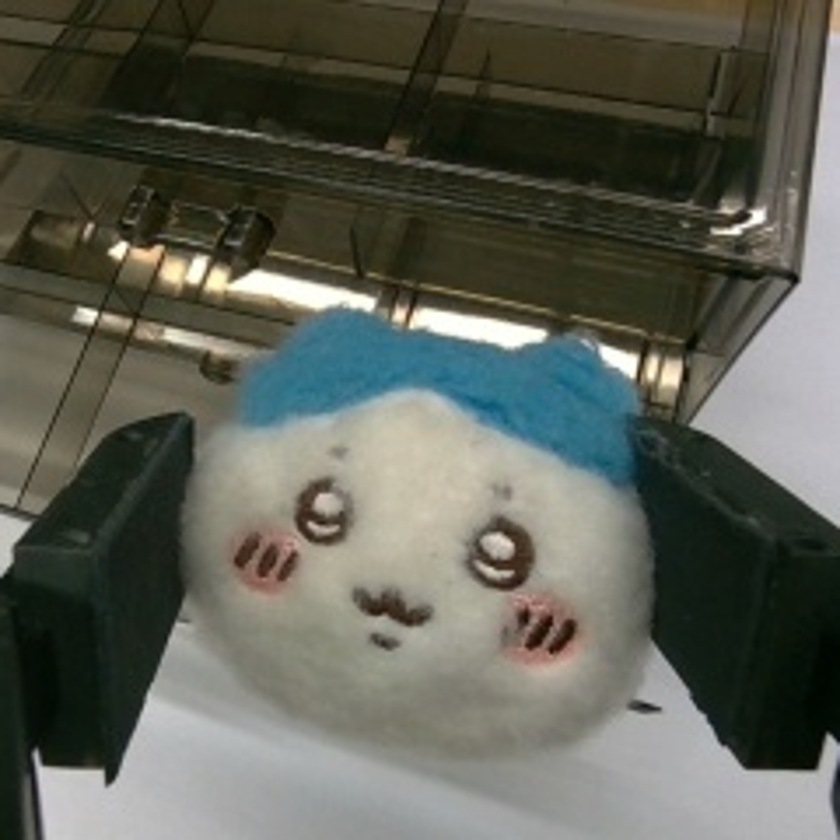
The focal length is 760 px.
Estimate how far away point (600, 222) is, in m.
0.134
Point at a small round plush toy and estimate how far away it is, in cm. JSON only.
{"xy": [418, 565], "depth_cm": 7.5}
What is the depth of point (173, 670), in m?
0.214
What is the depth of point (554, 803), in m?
0.188
